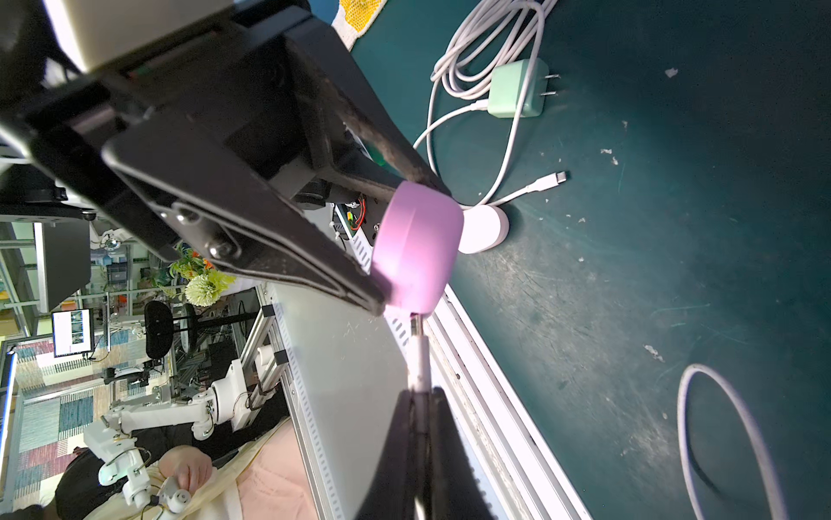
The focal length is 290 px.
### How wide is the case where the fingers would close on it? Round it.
About 1 inch.

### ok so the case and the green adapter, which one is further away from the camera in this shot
The green adapter.

